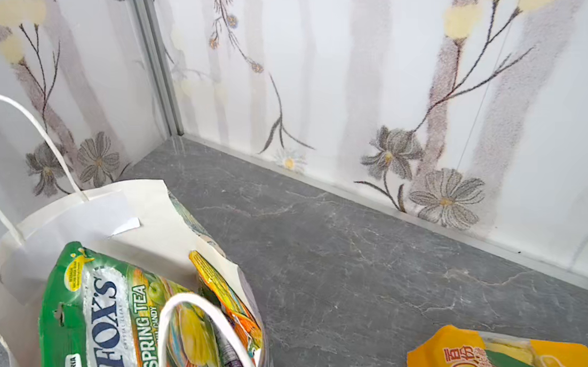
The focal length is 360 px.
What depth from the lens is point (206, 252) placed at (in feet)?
0.964

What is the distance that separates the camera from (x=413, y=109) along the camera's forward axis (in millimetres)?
584

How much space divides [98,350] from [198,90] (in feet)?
2.098

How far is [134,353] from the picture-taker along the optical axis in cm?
22.7

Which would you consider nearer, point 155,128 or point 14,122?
point 14,122

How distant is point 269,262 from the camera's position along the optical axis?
0.564m

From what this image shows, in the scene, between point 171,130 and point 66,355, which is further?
point 171,130

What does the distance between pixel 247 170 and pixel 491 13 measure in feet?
1.407

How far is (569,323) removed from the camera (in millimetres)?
503

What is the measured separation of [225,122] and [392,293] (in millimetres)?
471

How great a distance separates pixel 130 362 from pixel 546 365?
0.397m

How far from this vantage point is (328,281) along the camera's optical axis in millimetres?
541

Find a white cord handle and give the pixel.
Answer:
(192, 298)

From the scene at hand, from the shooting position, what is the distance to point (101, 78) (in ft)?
2.233

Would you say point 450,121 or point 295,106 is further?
point 295,106

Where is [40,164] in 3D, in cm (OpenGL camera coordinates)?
(-47.4, 3.6, -61.1)

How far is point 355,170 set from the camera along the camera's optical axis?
0.687 m

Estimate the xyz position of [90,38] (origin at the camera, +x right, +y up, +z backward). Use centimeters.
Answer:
(-37.7, 25.3, -64.1)
